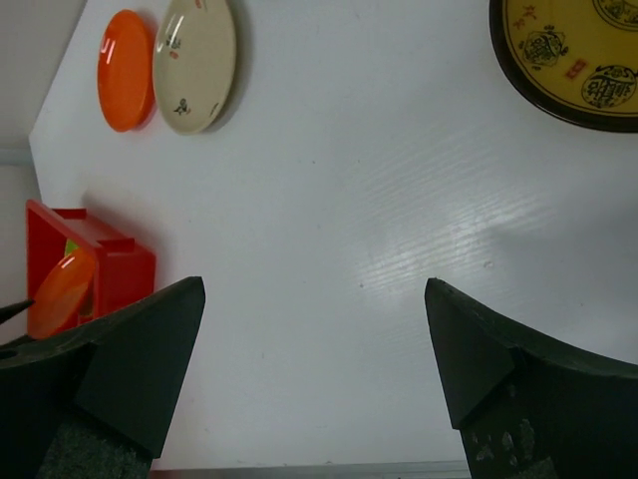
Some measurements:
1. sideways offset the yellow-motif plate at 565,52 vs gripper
Right: 13.2 cm
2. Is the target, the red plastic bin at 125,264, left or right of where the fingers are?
Left
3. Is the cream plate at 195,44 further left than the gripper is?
Yes
